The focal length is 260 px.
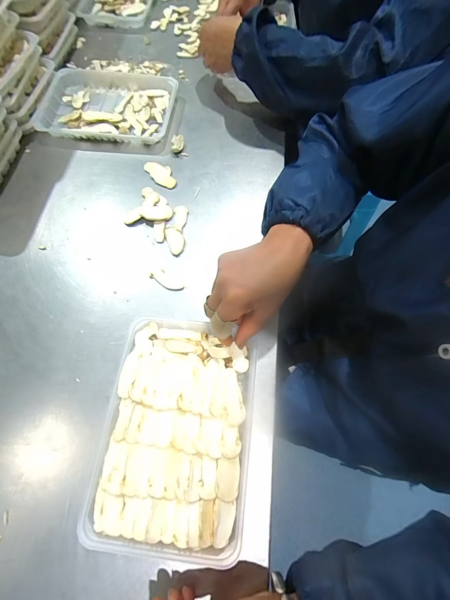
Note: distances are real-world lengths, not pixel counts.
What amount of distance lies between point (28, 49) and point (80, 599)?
82.9cm

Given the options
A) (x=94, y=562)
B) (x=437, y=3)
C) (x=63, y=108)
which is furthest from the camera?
(x=63, y=108)

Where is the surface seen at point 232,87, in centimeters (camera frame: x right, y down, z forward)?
(1.5, -43.2, 53.9)

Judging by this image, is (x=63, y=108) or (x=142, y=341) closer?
(x=142, y=341)

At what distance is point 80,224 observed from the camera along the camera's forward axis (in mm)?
422

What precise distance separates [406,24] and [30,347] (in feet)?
2.148

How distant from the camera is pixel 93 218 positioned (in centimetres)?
42.6

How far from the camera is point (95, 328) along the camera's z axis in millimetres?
360

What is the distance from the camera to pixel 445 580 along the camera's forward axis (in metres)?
0.228

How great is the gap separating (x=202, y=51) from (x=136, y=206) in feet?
1.082

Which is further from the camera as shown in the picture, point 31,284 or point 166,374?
point 31,284

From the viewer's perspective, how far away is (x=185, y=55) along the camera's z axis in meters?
0.574

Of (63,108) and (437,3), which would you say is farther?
(63,108)

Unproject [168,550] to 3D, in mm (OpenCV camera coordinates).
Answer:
(-54, 239, 252)

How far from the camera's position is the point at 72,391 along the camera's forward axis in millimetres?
332

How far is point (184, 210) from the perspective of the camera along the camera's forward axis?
16.68 inches

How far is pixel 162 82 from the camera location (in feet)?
1.693

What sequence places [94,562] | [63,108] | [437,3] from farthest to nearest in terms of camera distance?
[63,108] → [437,3] → [94,562]

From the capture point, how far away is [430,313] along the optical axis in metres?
0.205

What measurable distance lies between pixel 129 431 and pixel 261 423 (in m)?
0.154

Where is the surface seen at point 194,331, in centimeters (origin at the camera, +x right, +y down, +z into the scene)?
(-3.9, 4.1, 33.7)

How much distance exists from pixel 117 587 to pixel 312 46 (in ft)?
2.267

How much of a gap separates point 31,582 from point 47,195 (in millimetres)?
508
